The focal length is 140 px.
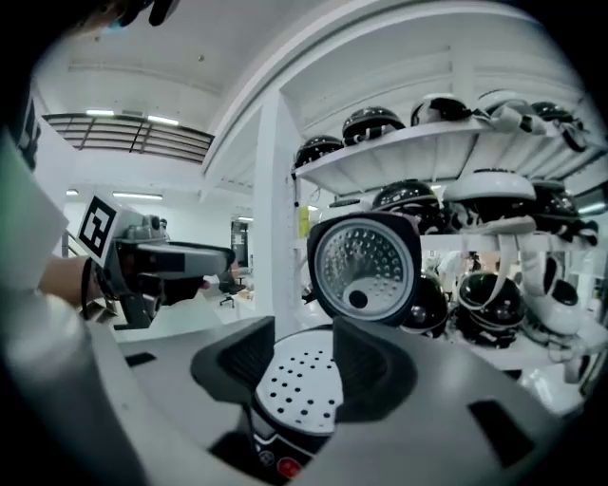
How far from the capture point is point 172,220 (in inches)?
114.25

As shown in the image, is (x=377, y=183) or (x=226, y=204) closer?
(x=377, y=183)

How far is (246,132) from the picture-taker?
1231 mm

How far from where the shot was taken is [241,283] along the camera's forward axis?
352.9cm

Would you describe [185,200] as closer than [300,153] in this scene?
No

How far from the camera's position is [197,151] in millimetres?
2334

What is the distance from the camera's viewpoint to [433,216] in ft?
1.338

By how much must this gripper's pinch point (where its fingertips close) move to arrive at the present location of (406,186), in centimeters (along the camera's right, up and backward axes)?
(39.2, 27.6, -35.1)

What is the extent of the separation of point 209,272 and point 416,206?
0.577 meters

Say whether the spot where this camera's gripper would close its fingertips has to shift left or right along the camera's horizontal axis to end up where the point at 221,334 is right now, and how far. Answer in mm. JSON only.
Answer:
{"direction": "left", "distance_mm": 34}

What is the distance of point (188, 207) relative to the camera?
3.167 metres

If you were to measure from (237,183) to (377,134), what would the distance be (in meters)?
3.188

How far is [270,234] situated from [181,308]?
9.035 ft

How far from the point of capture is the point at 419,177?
74.5 cm

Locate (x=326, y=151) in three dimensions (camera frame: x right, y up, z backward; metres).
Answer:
(0.109, 0.481, -0.656)

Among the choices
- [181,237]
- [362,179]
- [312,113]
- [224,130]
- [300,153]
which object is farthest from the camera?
[181,237]

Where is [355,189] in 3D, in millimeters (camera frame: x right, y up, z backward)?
(400, 439, -1055)

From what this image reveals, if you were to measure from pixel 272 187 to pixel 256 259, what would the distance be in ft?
1.469

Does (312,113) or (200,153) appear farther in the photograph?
(200,153)

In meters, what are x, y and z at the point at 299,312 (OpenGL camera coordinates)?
(-0.032, -0.414, -0.828)

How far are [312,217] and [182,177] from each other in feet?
10.316

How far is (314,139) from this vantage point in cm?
69.5

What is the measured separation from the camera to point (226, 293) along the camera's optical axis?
11.514 feet

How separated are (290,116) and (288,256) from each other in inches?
40.35

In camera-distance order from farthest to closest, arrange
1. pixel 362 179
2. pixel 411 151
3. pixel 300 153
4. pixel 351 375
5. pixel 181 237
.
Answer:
pixel 181 237 > pixel 362 179 > pixel 300 153 > pixel 411 151 > pixel 351 375

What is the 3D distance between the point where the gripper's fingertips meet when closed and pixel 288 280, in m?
0.750

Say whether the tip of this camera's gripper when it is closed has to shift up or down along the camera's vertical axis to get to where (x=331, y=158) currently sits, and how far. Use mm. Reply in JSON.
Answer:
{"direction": "up", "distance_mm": 472}
